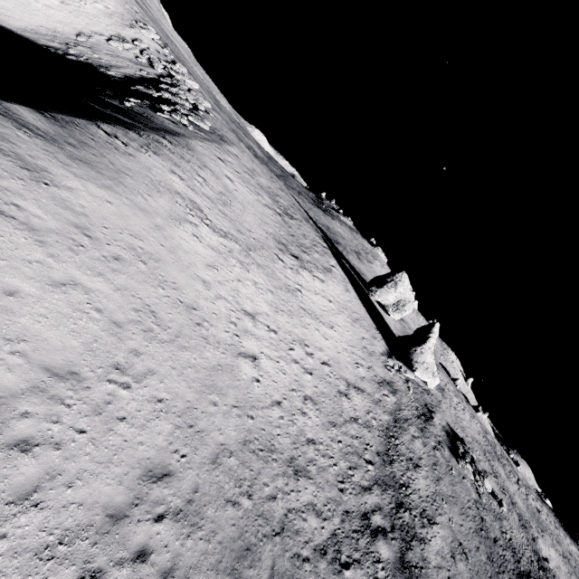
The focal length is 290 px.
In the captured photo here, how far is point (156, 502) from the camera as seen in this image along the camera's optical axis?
8.52 m

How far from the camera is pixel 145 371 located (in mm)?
10602

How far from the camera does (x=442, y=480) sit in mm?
23906

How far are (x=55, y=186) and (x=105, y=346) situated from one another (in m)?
6.80

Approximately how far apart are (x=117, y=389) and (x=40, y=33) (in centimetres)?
4925

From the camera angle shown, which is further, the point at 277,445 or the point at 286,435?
the point at 286,435

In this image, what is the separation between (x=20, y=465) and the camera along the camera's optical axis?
6547mm

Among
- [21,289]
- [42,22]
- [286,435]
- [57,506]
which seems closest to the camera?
[57,506]

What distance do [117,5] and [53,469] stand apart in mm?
65135

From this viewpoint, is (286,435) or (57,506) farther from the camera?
(286,435)

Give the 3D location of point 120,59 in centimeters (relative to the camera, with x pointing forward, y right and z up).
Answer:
(3744, -2182, 2977)

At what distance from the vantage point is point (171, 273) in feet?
47.5

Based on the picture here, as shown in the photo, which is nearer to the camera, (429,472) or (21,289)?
(21,289)

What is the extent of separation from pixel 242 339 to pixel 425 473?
62.3ft

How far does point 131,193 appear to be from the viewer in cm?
1495

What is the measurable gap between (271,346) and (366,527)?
10.8 meters

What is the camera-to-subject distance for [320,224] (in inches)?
2530

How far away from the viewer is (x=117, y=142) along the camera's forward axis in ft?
54.6

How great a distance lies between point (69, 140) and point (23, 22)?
39.8 meters

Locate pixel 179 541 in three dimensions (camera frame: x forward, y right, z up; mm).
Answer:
(8406, -3192, -7316)

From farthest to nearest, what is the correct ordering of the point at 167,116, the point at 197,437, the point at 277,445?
the point at 167,116 > the point at 277,445 > the point at 197,437

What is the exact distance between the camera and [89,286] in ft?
34.1

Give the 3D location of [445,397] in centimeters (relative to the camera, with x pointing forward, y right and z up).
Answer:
(3884, 2094, -1451)
